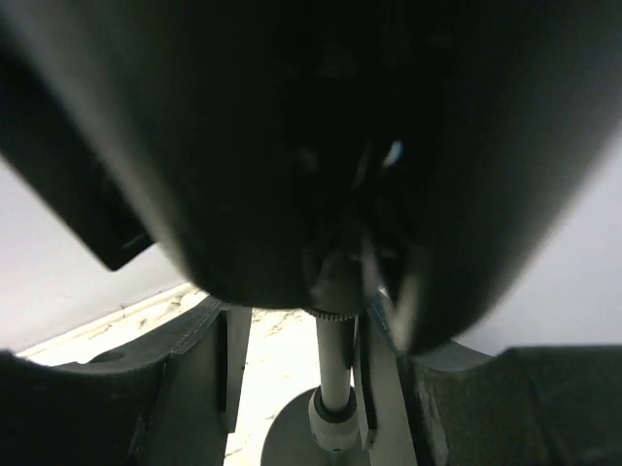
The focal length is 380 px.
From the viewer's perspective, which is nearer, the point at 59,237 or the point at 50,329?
the point at 59,237

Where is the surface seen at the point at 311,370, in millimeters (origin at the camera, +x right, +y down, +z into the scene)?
(-2, 114, 322)

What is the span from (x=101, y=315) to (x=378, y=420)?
0.344 m

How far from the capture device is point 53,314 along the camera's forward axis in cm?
33.8

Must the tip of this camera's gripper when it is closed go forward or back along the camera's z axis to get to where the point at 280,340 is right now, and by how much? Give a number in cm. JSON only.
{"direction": "forward", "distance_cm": 19.1}

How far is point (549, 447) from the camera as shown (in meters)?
0.032

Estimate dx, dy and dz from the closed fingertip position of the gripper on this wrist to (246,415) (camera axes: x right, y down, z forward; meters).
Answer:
(-0.047, 0.123, 0.152)

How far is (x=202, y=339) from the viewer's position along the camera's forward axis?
89 mm

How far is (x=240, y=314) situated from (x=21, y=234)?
0.750 feet

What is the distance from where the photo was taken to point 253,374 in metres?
0.321

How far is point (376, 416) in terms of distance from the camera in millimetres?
97

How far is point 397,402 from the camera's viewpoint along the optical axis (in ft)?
0.236

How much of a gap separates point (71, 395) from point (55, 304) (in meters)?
0.349

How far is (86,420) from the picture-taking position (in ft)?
0.164

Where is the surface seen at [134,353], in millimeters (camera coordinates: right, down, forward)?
(-35, 24, 75)

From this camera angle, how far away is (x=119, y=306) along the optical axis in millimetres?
364

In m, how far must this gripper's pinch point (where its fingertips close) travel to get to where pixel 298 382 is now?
0.196

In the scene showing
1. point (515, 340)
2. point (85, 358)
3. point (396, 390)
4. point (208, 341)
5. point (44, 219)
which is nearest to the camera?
point (396, 390)

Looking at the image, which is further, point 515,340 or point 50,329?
point 50,329

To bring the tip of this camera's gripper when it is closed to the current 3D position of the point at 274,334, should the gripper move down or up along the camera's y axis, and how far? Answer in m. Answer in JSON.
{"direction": "down", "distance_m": 0.070}

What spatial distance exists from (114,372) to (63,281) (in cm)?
31.8

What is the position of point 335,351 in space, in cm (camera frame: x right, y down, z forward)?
(0.7, 3.8, 12.5)

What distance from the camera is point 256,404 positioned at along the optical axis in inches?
12.04

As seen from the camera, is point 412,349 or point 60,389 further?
point 412,349

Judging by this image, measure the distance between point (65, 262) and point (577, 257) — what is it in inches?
14.38

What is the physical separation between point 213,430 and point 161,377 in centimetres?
4.1

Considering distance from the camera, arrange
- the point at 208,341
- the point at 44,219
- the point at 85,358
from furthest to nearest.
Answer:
the point at 85,358 → the point at 44,219 → the point at 208,341
